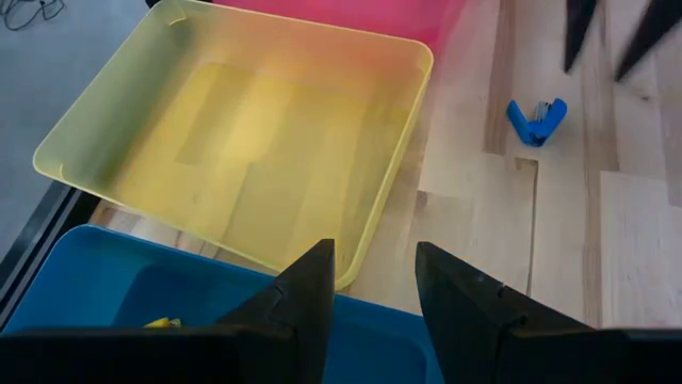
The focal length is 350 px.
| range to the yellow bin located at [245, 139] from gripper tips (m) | 0.236 |
